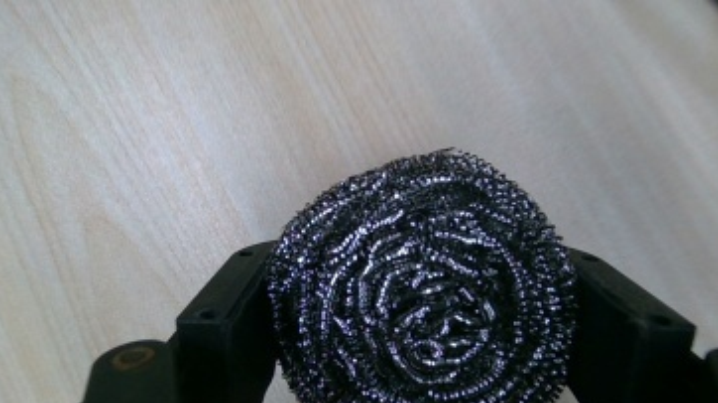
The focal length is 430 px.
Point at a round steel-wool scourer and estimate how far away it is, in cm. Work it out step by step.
Pixel: (419, 272)
Edges: (283, 366), (566, 258)
Size in pixels = sqrt((566 - 283)^2 + (366 - 258)^2) = 303 px
Actual size ≈ 5.5 cm
Distance = focal length * actual size / size in pixels = 430 * 5.5 / 303 = 7.8 cm
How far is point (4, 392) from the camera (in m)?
0.12
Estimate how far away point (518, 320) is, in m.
0.07
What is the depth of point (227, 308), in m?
0.07
